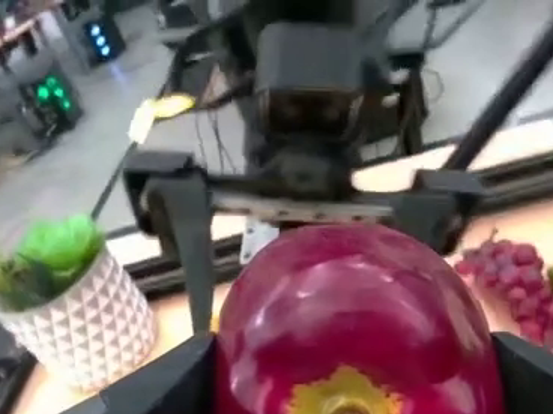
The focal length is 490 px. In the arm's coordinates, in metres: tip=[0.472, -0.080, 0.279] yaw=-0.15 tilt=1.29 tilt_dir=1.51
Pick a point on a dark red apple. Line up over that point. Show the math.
Dark red apple: at (358, 413)
Where the gripper would land: (352, 359)
Gap right in the picture ≈ 0.003 m
Gap up in the picture ≈ -0.027 m
Picture right, in the arm's axes = (cos(yaw), sin(yaw)) = (cos(-0.15), sin(-0.15)) = (0.989, -0.149)
Picture up, in the arm's axes = (-sin(yaw), cos(yaw)) = (0.149, 0.989)
Move = gap right × picture right + gap up × picture up = 0.003 × (0.989, -0.149) + (-0.027) × (0.149, 0.989) = (-0.001, -0.027) m
New position = tip + move = (0.472, -0.080) + (-0.001, -0.027) = (0.471, -0.107) m
Length of the move = √((-0.001)² + (-0.027)²) = 0.027 m
Already lined up (within 0.02 m)? 0.027 ≥ 0.02, so no
